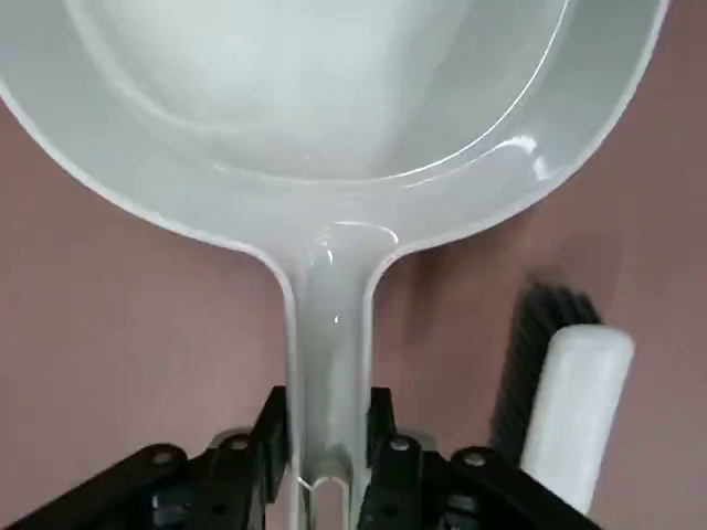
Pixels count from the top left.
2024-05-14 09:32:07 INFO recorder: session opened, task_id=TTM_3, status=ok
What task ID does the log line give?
The task ID in the log line is TTM_3.

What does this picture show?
It shows a black gripper at the handle of a white dustpan, with a small brush lying nearby on a pinkish-brown surface.

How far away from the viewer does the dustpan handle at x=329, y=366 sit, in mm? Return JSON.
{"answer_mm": 142}

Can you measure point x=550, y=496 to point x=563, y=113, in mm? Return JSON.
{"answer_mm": 126}

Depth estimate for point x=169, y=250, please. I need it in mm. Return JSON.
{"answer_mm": 234}

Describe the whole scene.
A glossy white dustpan fills the top of the view, and its handle runs down between the two black jaws of a gripper. To the right is a brush with a white back and dark bristles. Everything is set against a plain pinkish-brown surface.

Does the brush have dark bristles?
Yes, the brush has dark bristles.

